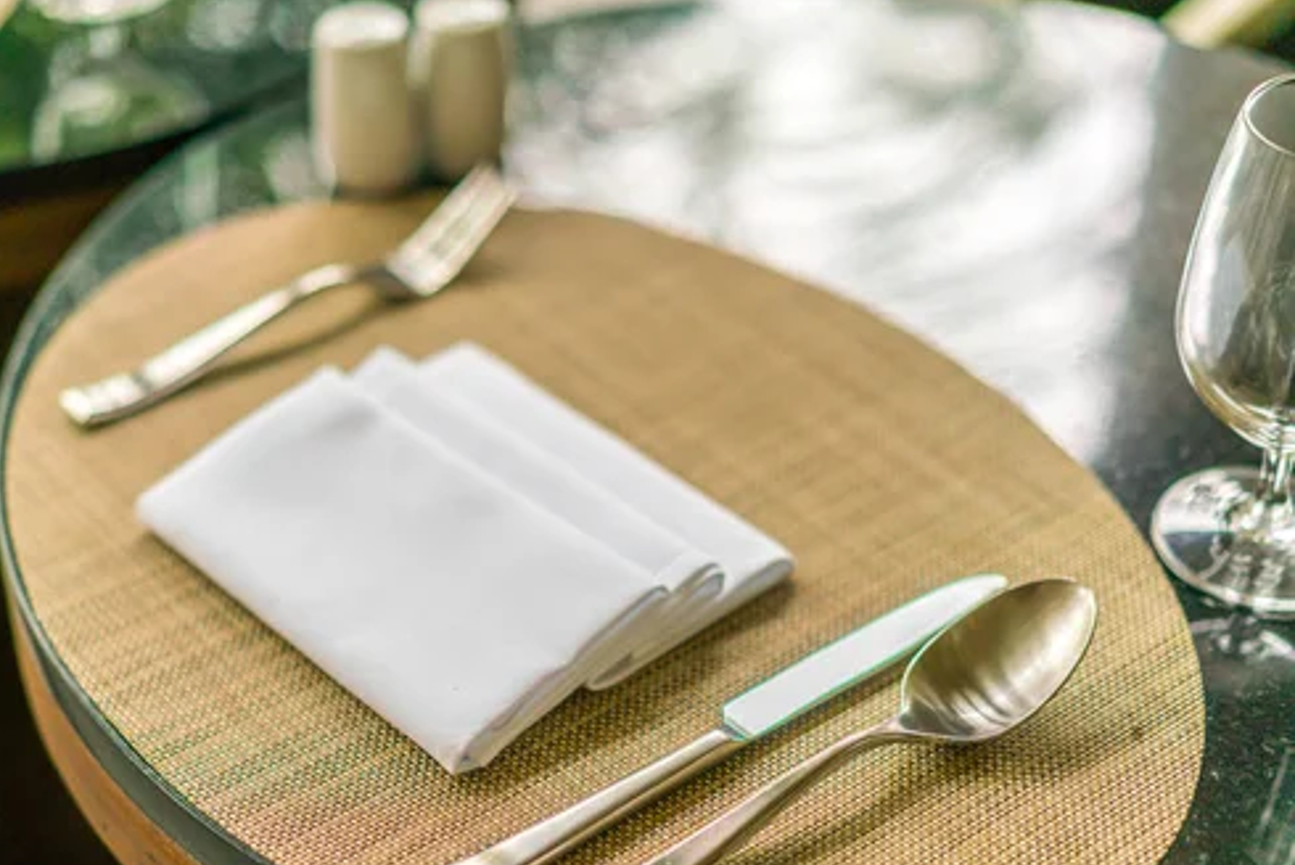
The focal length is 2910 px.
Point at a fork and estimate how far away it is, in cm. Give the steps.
Location: (241, 324)
Opposite edges: (67, 413), (511, 202)
Size in pixels = √((511 − 67)² + (413 − 202)²) = 492 px
Actual size ≈ 18.3 cm
Depth = focal length × actual size ÷ size in pixels = 2910 × 18.3 ÷ 492 = 108.2 cm
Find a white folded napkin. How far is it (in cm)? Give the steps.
Location: (455, 546)
Opposite edges: (154, 488), (783, 577)
Size in pixels = √((783 − 154)² + (577 − 488)²) = 635 px
Actual size ≈ 20.6 cm
Depth = focal length × actual size ÷ size in pixels = 2910 × 20.6 ÷ 635 = 94.4 cm
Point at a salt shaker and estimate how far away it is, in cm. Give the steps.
Location: (363, 99)
Opposite edges: (355, 3), (371, 194)
Size in pixels = √((371 − 355)² + (194 − 3)²) = 192 px
Actual size ≈ 7.4 cm
Depth = focal length × actual size ÷ size in pixels = 2910 × 7.4 ÷ 192 = 112.2 cm
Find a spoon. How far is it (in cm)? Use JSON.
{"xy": [928, 712], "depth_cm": 89.8}
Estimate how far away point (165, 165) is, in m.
1.167
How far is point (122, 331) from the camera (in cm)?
106.0
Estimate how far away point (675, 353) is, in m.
1.058
